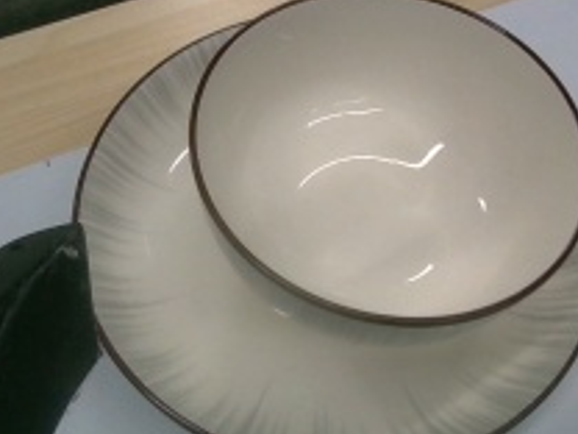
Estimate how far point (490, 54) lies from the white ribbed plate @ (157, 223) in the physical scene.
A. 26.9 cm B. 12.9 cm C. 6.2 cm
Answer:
B
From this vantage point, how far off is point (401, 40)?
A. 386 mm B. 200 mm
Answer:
B
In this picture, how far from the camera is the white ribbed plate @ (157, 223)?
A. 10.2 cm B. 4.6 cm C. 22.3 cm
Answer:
C
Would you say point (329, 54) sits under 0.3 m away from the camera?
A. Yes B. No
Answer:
A
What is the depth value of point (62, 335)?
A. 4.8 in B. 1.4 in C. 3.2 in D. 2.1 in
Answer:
C
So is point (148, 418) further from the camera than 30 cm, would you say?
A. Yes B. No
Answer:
B
